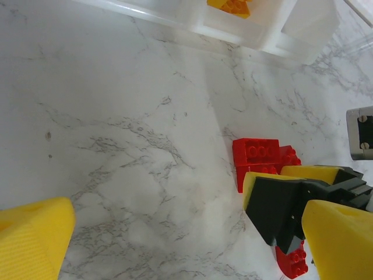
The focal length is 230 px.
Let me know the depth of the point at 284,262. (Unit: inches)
11.0 inches, roughly.
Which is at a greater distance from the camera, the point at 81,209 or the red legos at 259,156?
The red legos at 259,156, by depth.
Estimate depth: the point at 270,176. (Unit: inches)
Somewhere near 7.9 inches.
